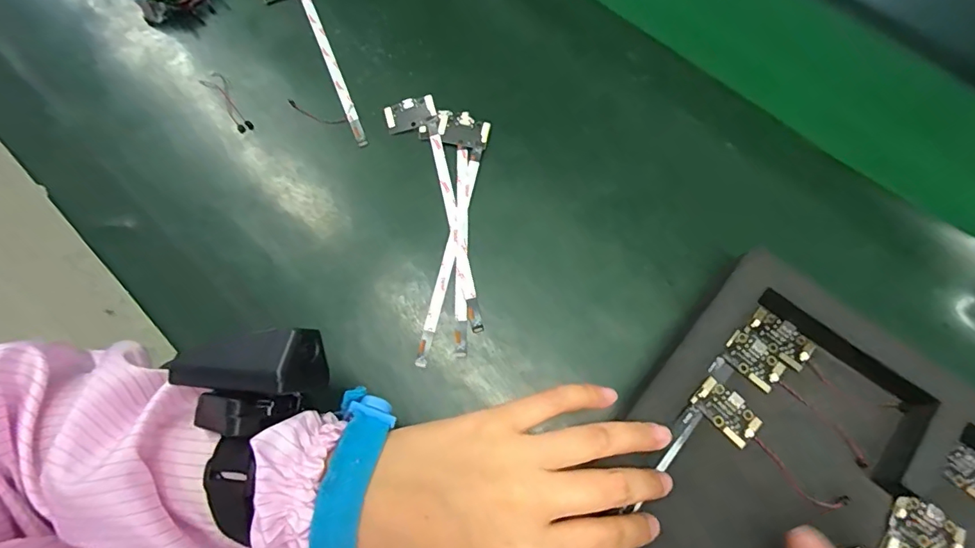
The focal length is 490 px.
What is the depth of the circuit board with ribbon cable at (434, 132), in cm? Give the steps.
Endpoints: (388, 106), (481, 330)
Real size ≈ 16.5 cm
Apparent size = √((481 - 388)² + (330 - 106)²) = 243 px
Depth = focal length × real size / apparent size = 490 × 16.5 / 243 = 33.3 cm
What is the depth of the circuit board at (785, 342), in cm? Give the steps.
Endpoints: (753, 314), (809, 359)
Real size ≈ 4.2 cm
Apparent size = √((809 - 753)² + (359 - 314)²) = 72 px
Depth = focal length × real size / apparent size = 490 × 4.2 / 72 = 28.6 cm
